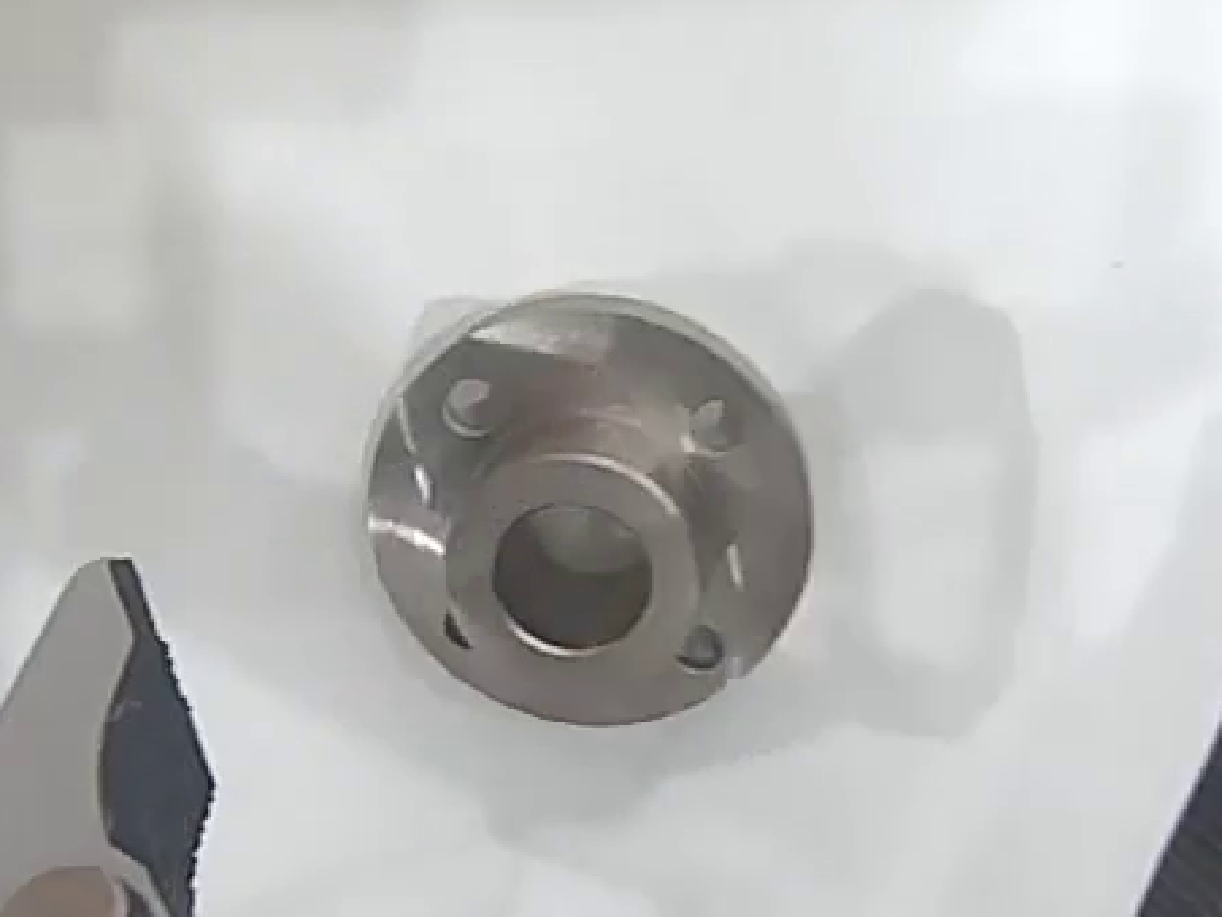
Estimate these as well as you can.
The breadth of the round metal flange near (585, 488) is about 2.2 inches.
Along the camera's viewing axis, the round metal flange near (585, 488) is 5.9 inches out.
